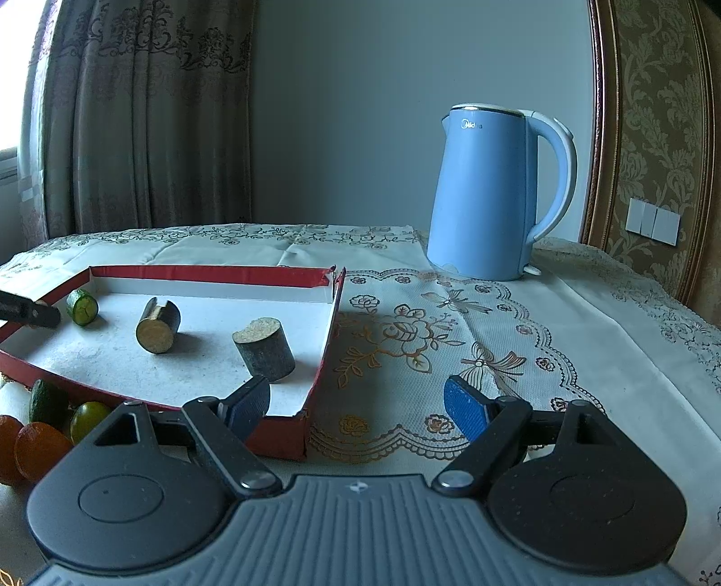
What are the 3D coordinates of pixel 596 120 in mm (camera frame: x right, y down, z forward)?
(601, -451, 598)

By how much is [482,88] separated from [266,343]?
1.035m

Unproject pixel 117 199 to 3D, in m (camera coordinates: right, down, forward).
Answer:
(-0.692, -0.290, 0.761)

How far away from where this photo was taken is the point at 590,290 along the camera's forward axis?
0.401 meters

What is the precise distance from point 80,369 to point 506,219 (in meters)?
0.479

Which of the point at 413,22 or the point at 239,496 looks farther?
the point at 413,22

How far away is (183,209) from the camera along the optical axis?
1.023 metres

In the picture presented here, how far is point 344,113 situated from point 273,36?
0.492 metres

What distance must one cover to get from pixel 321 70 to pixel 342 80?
0.100m

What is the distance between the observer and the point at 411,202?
109.8 cm

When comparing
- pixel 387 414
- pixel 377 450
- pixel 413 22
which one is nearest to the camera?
pixel 377 450

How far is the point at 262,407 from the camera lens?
11.8 cm

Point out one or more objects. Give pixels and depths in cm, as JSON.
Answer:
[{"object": "blue kettle", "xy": [489, 198], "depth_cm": 38.5}]

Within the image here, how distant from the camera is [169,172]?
2.952 ft

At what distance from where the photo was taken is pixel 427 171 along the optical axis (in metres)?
1.037

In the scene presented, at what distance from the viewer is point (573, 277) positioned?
44.6cm

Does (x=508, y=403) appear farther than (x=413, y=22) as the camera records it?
No

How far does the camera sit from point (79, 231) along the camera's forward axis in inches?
26.11
